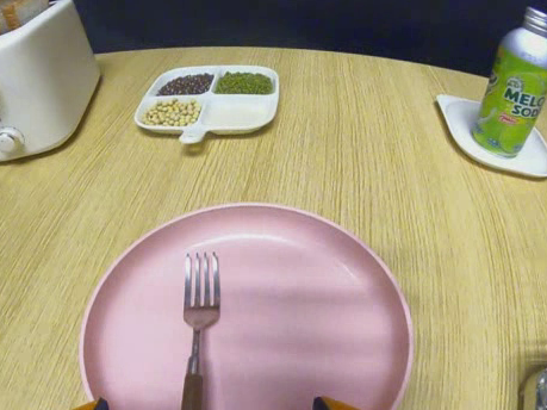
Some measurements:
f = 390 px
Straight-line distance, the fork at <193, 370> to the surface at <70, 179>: 0.24 meters.
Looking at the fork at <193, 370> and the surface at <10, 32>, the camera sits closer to the fork at <193, 370>.
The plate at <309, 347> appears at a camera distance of 0.22 meters.
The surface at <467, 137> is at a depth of 0.38 meters.
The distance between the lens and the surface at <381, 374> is 0.20 meters.
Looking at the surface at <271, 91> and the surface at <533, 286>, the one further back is the surface at <271, 91>.
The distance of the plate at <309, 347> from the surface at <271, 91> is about 0.31 meters.
